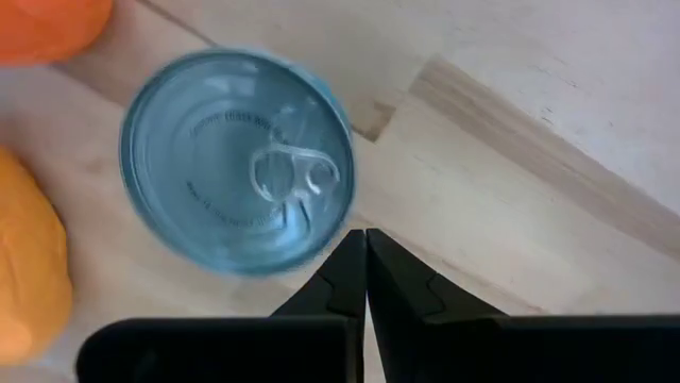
* **the blue-lidded can grasp width:** 8.4 cm
* **estimated depth of the blue-lidded can:** 12.4 cm
